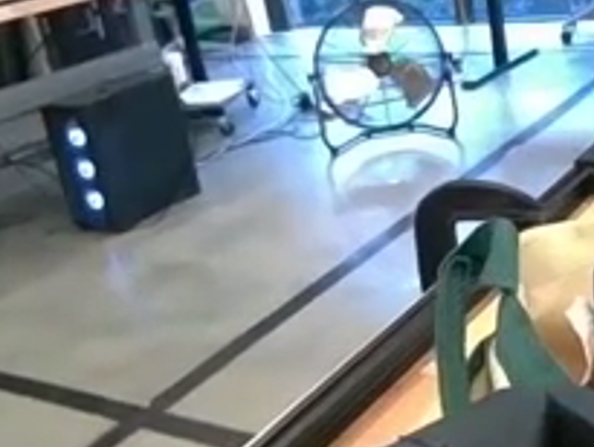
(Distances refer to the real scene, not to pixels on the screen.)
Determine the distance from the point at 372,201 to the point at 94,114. Roughly 1111 millimeters.
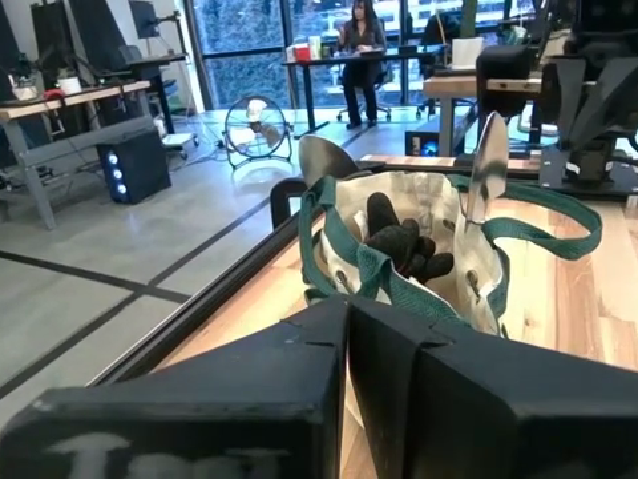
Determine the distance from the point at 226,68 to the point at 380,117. Roughly 2072 millimeters.
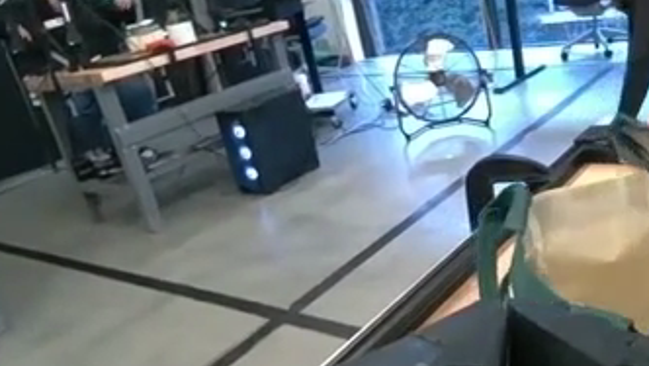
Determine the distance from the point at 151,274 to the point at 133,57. Roughly 1140 millimeters.
